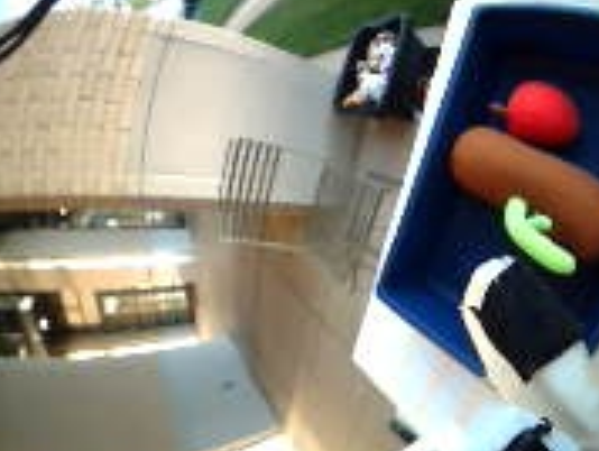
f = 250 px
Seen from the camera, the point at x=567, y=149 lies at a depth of 0.6 feet.
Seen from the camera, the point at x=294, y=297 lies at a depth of 7.5 feet.
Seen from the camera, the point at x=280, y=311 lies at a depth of 8.3 feet.
